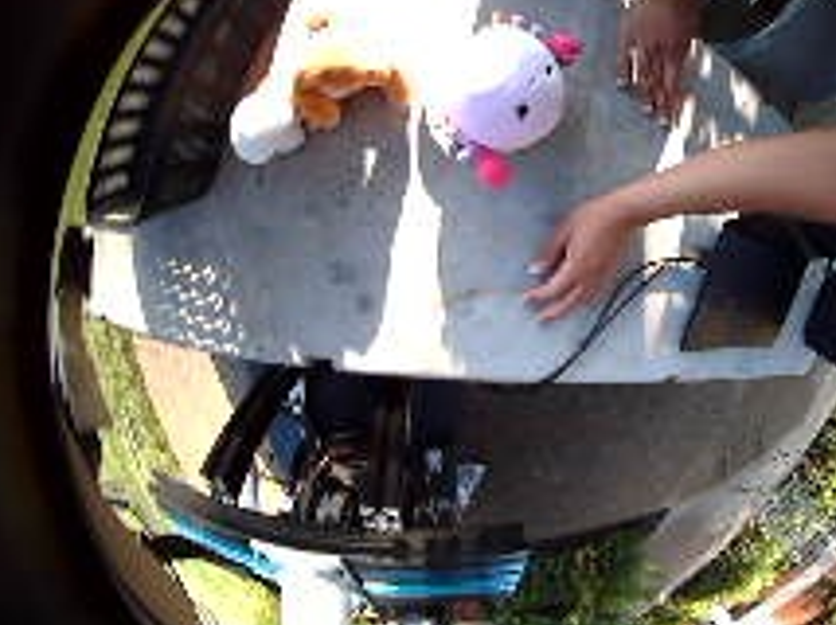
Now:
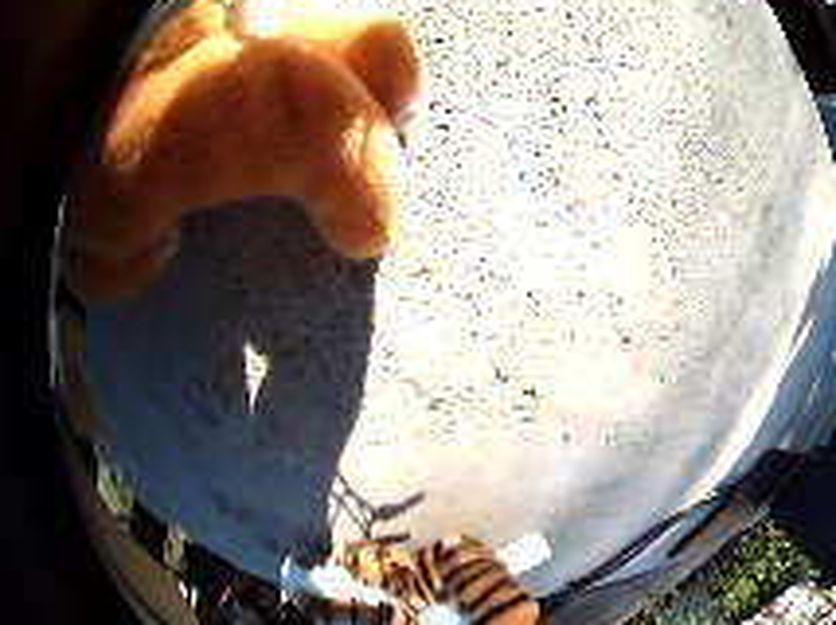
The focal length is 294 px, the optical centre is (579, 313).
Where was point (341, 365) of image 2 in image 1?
[402, 152]
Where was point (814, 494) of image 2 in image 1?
out of view
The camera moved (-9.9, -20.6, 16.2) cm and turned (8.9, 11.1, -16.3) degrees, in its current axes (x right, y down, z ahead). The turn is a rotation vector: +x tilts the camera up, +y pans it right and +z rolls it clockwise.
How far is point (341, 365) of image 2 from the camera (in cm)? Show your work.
Match in image 1: (402, 152)
Lens distortion: too large to triangulate
Depth by eye ≈ 9.0 cm
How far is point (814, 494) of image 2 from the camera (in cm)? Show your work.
Match in image 1: out of view, so can't triangulate
Depth by eye ≈ 56.3 cm
